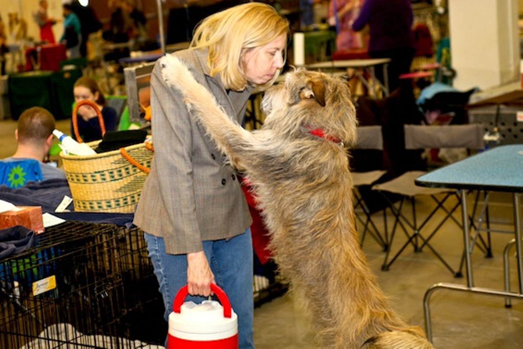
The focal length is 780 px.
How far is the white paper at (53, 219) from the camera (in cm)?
326.6
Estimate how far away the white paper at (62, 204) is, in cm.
367.4
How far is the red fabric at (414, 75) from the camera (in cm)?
858.6
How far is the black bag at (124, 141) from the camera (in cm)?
350.4
